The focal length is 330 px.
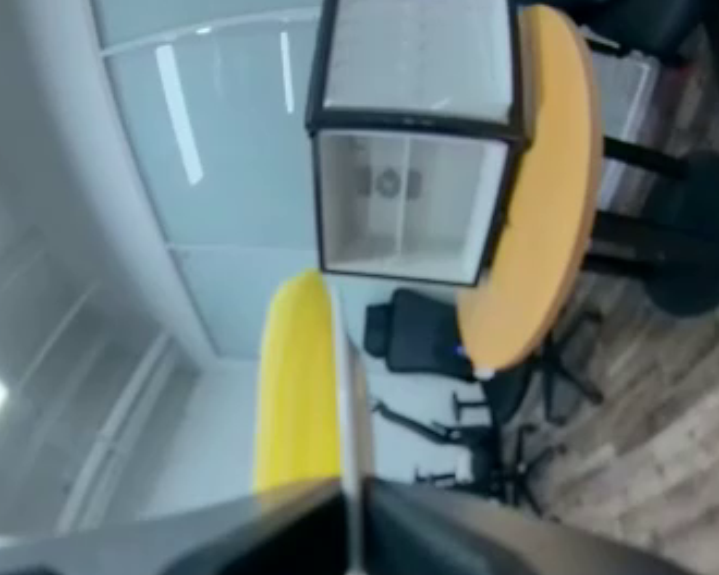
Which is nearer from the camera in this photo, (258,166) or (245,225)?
(258,166)

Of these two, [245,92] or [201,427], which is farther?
[201,427]

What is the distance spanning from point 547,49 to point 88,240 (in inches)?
101.35

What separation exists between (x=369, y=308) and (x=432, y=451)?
3.657 feet

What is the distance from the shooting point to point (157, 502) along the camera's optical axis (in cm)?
182.4

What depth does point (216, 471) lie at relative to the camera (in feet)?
6.47

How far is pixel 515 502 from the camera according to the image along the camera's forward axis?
1510mm

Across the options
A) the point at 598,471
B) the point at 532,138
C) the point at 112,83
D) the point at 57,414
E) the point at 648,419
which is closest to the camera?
the point at 532,138

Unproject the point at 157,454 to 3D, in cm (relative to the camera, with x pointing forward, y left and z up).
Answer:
(206.9, 155.0, -124.9)

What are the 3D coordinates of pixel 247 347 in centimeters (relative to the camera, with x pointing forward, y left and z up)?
(233.0, 83.6, -43.8)

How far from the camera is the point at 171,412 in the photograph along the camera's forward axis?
231.3 centimetres

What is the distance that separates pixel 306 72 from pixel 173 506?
267.5 cm

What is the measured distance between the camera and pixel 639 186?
1.07 metres

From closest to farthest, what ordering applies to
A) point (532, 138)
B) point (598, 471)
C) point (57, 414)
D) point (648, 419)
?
point (532, 138), point (648, 419), point (598, 471), point (57, 414)

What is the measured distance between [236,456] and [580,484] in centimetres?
209.3

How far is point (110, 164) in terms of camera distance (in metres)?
1.48

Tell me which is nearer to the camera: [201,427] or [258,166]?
[258,166]

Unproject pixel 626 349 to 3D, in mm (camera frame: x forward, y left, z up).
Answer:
(1059, -1041, -219)

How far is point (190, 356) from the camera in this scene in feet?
8.31

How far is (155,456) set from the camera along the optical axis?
2.06 metres

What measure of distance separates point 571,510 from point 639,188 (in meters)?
1.41

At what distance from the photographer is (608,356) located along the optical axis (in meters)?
1.15

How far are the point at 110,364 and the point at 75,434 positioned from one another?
677 millimetres
